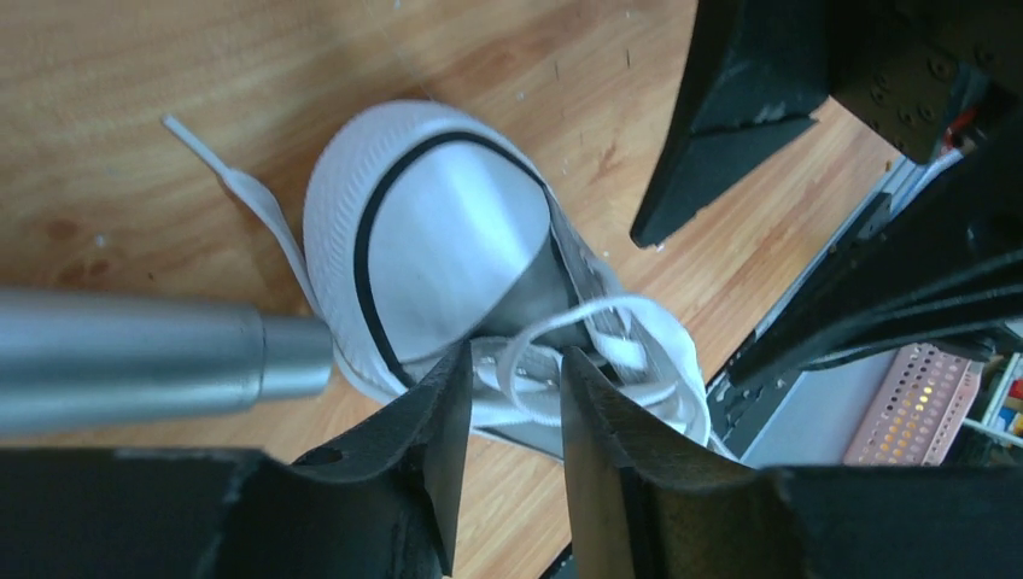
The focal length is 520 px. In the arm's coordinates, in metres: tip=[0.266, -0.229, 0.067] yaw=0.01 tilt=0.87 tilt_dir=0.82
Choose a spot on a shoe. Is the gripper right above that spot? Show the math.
Shoe: at (449, 258)
Spot straight below the gripper: (488, 341)
Gap right in the image ≈ -0.012 m
Gap up in the image ≈ 0.028 m
Image right, in the arm's axes = (cos(yaw), sin(yaw)) = (cos(0.01), sin(0.01)) = (1.000, 0.010)
Image up, in the arm's axes = (-sin(yaw), cos(yaw)) = (-0.010, 1.000)
Move = gap right × image right + gap up × image up = -0.012 × (1.000, 0.010) + 0.028 × (-0.010, 1.000) = (-0.012, 0.028) m
Target = tip + move = (0.266, -0.229) + (-0.012, 0.028) = (0.254, -0.201) m
Distance to move = √((-0.012)² + 0.028²) = 0.030 m
Lined up (within 0.02 m)? 0.030 ≥ 0.02, so no
